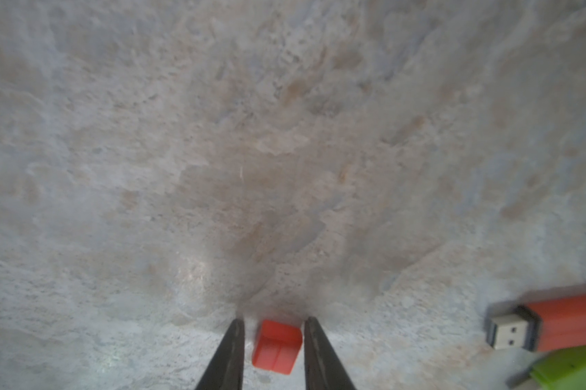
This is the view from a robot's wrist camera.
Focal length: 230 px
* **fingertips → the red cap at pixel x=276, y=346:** 0.007 metres
